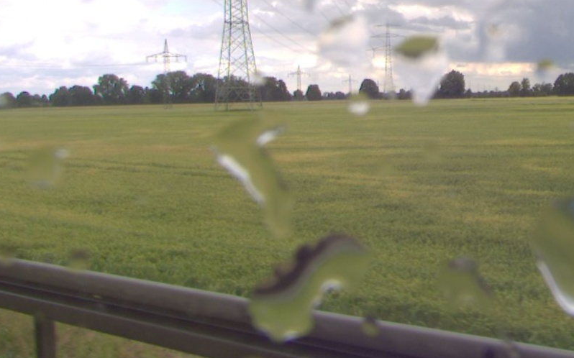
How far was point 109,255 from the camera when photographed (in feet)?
44.3

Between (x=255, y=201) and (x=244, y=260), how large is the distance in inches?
324

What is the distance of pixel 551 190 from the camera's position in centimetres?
2137

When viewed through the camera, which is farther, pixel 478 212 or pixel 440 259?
pixel 478 212

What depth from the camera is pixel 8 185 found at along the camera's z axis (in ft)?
87.9

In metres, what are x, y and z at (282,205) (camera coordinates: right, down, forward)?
(-0.07, 0.67, 19.63)

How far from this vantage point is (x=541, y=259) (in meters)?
12.1

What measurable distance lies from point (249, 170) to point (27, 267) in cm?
1833

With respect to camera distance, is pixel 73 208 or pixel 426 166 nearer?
pixel 73 208

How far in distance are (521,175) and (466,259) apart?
14236mm

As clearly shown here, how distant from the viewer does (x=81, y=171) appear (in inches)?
1269

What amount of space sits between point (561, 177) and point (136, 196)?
46.5ft

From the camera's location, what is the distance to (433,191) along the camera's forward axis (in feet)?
71.9

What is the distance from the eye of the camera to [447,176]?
24.9m

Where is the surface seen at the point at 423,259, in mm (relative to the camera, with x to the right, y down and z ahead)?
(2426, 1393, 12517)

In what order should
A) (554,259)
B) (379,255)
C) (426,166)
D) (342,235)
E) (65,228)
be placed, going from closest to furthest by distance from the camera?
1. (554,259)
2. (379,255)
3. (342,235)
4. (65,228)
5. (426,166)

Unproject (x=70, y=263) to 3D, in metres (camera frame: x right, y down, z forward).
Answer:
(-3.15, 1.19, 11.58)

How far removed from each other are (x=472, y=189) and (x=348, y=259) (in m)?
10.4

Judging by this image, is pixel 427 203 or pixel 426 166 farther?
pixel 426 166

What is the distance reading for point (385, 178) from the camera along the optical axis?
25557 mm

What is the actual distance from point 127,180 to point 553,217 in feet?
50.6

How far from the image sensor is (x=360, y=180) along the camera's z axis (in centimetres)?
2488

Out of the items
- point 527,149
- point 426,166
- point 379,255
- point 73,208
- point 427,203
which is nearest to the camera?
point 379,255
